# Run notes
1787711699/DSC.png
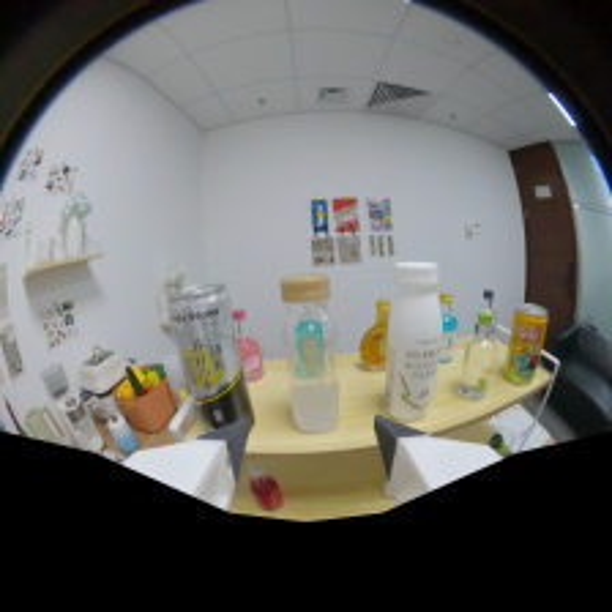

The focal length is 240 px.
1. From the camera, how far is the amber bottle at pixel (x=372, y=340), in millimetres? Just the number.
300
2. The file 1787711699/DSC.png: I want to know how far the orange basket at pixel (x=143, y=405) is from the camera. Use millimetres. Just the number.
543
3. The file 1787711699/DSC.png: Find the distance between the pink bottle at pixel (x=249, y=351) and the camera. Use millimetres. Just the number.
304
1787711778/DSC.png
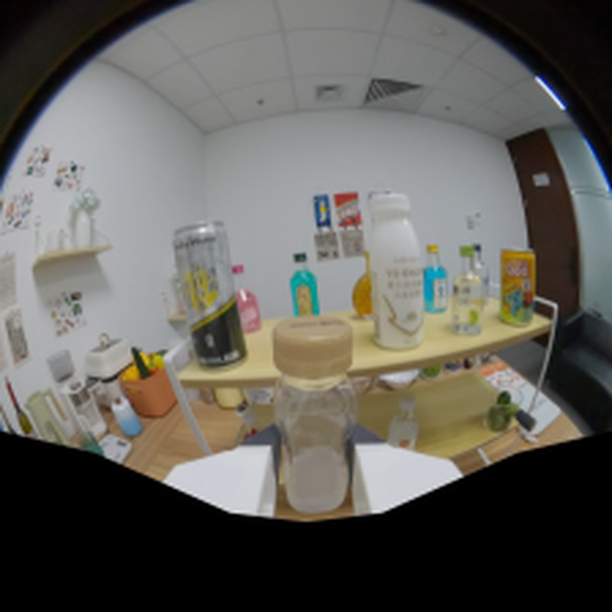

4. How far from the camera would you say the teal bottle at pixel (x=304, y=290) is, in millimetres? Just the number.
313
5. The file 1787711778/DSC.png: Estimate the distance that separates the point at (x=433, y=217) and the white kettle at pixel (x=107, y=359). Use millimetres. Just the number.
2454
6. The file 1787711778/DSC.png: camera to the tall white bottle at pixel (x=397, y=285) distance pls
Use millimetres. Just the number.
201
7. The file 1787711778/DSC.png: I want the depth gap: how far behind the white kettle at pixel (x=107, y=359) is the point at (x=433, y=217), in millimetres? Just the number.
1279
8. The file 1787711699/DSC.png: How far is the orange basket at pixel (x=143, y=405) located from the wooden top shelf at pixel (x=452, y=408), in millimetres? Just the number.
748
